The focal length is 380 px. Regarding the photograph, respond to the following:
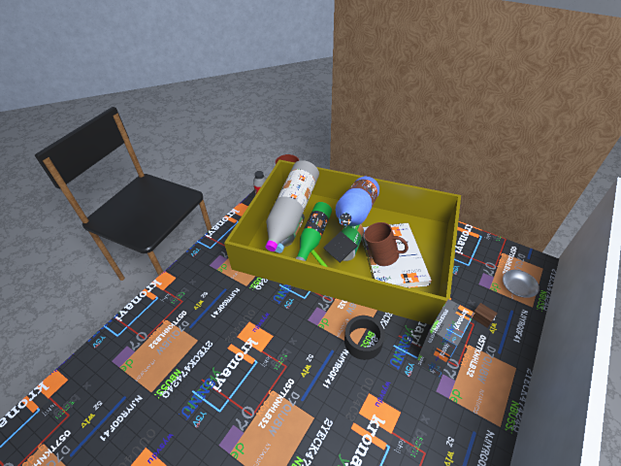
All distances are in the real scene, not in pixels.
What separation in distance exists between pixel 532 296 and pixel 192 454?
924mm

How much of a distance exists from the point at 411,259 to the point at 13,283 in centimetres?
222.6

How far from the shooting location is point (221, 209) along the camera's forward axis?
2.51 meters

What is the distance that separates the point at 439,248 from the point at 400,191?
21.4 centimetres

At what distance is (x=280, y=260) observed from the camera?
1.01 meters

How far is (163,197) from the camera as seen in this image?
6.251ft

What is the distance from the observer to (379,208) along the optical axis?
1.29 meters

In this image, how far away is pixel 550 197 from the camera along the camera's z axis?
1393 mm

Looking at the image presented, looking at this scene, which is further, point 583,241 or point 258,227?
point 258,227

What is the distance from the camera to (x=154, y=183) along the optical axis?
198.5 centimetres

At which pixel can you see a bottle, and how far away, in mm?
(313,229), 1127 mm

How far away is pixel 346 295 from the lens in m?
1.02

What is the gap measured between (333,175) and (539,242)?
92.9cm

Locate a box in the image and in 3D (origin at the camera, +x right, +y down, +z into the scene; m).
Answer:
(444, 337), at (0.281, 0.218, 0.790)

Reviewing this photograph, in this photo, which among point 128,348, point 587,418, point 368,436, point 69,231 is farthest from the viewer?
point 69,231

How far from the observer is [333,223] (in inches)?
48.94

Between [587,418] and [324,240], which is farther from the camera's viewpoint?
[324,240]

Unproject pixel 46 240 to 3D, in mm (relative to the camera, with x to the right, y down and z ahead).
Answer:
(-1643, 45, 2346)

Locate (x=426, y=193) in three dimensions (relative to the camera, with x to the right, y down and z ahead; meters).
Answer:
(0.363, -0.123, 1.181)

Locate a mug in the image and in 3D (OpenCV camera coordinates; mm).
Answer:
(385, 248), at (204, 41, 1022)

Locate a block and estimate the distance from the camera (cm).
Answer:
(484, 315), 97.0 cm
